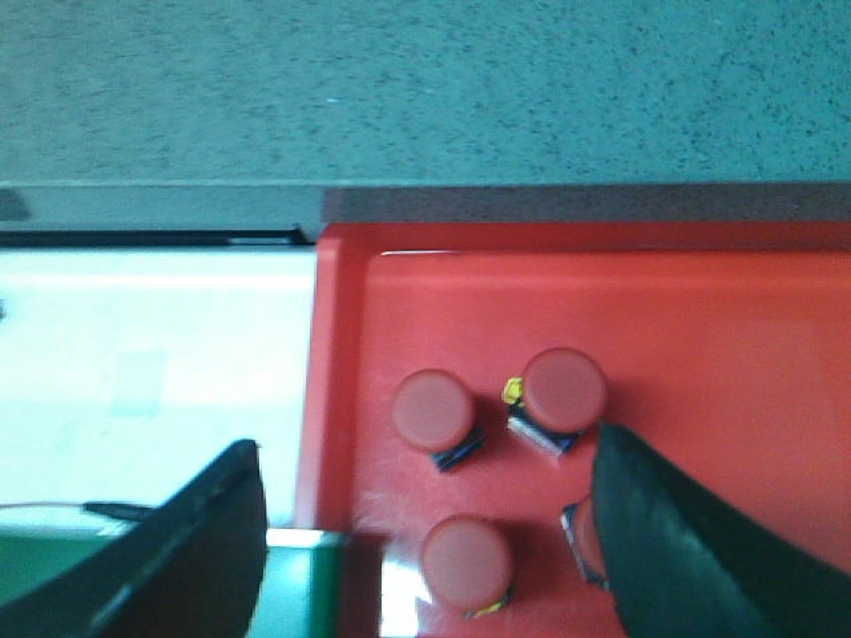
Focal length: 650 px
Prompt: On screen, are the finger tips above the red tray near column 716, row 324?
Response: no

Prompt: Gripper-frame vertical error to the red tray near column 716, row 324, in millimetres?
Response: down by 64

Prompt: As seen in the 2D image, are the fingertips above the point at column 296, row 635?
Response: yes

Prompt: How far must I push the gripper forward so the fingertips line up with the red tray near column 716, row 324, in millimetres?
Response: 230

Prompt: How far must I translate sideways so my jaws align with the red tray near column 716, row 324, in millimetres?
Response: right by 153

